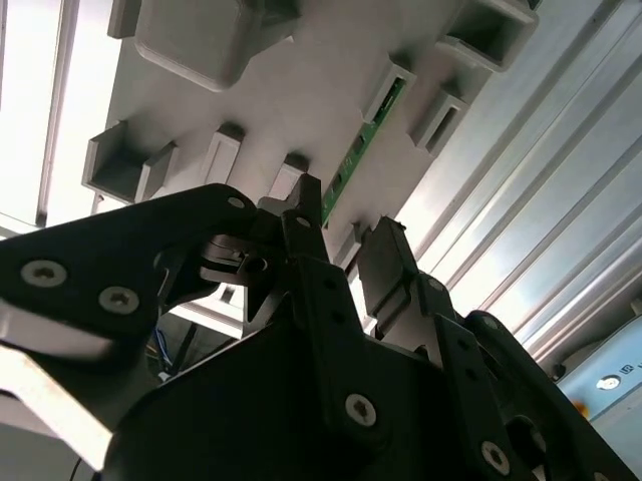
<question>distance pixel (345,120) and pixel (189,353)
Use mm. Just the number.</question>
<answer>1402</answer>
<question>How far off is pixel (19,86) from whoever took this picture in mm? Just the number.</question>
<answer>259</answer>
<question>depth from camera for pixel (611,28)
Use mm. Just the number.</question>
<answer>225</answer>
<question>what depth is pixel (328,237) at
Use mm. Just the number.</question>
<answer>299</answer>
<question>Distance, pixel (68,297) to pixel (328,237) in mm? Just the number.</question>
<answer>238</answer>
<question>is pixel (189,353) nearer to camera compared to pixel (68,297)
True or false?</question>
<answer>False</answer>
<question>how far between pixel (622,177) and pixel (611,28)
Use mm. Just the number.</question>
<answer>100</answer>
